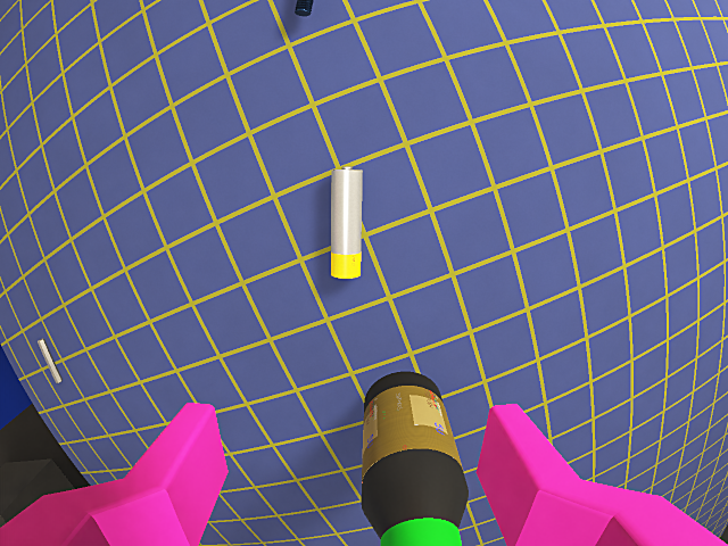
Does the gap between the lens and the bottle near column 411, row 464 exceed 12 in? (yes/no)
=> no
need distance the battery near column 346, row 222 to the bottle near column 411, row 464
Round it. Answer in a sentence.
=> The 3D distance between the battery near column 346, row 222 and the bottle near column 411, row 464 comes to 4 in.
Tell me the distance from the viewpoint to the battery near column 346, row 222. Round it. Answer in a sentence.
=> Seen from the camera, the battery near column 346, row 222 lies at a depth of 6 in.
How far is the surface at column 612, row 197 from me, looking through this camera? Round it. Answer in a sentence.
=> The image puts the surface at column 612, row 197 at a depth of 7 in.
